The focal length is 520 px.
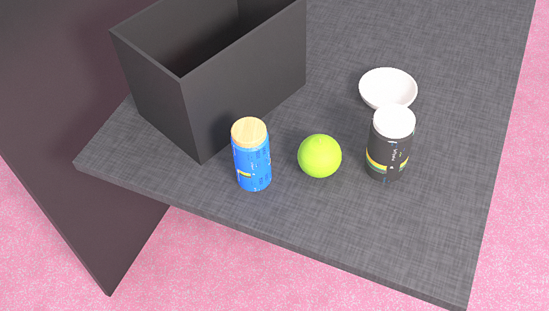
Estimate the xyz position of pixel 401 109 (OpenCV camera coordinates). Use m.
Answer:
(0.215, -0.077, 0.869)

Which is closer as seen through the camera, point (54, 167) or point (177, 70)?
point (177, 70)

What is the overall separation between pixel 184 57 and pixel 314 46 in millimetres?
306

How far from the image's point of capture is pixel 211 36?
3.623 feet

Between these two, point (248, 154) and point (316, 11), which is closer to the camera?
point (248, 154)

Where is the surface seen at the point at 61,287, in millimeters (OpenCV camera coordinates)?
(-726, 451, 1753)

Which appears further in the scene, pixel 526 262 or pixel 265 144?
pixel 526 262

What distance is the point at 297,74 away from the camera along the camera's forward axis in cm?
107.0

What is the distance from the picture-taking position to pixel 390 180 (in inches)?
36.91

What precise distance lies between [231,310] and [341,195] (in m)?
0.90

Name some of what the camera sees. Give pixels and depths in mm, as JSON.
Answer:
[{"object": "jar", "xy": [389, 142], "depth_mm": 854}, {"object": "bowl", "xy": [387, 87], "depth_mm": 1093}]

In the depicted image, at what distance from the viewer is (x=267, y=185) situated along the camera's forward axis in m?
0.95

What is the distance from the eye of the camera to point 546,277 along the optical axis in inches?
67.06

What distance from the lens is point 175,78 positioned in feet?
2.71

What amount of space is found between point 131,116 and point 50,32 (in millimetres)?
274

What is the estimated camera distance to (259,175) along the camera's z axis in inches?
35.78

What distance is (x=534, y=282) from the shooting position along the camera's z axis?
169.4 cm

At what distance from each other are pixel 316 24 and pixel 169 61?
38.4cm
